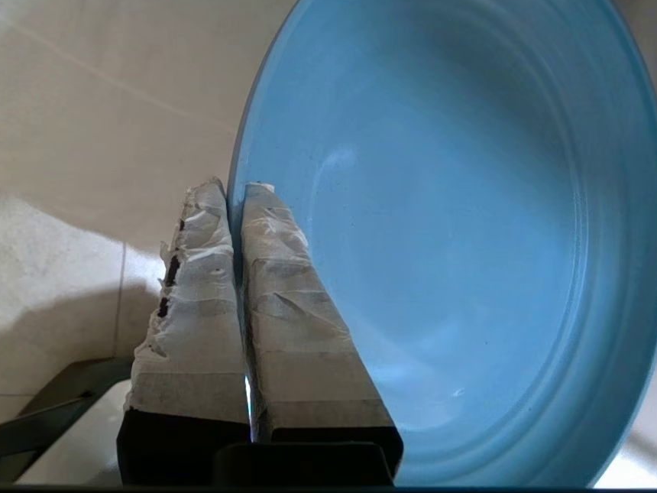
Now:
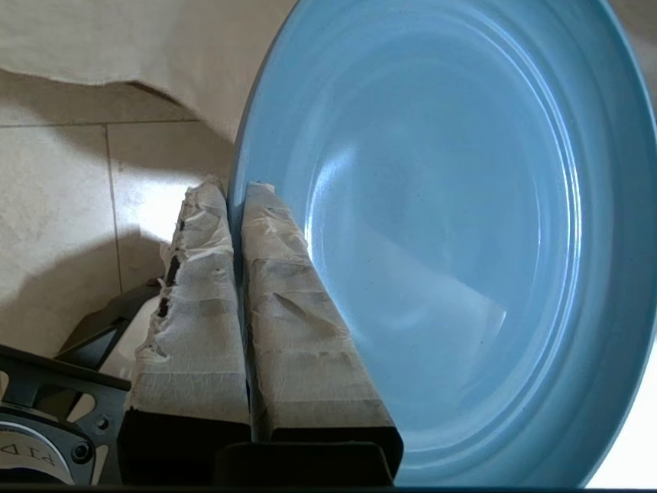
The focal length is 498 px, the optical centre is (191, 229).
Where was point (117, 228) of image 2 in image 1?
[123, 279]
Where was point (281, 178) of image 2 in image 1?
moved
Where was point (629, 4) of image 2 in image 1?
out of view
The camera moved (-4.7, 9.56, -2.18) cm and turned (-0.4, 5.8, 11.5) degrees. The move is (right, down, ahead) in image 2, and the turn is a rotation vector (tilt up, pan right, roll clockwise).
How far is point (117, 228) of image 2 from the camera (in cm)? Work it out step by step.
Same point in image 1: (123, 279)
Lens distortion: small
With the camera's turn undone = (123, 279) rotated by (0.4, -5.8, -11.5) degrees = (82, 294)
Parallax in y = 294 − 228 = 66 px
Pixels from centre = 294 − 229 = 65 px
Depth = (focal length × move down − pixels from centre × move ahead) ÷ parallax = (498 × 9.56 − 65 × (-2.18)) ÷ 66 = (4760.88 − (-141.7)) ÷ 66 = 4902.58 ÷ 66 = 74.3 cm
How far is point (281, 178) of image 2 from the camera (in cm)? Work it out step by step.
Same point in image 1: it moved, so can't triangulate
Depth by eye ≈ 16.1 cm
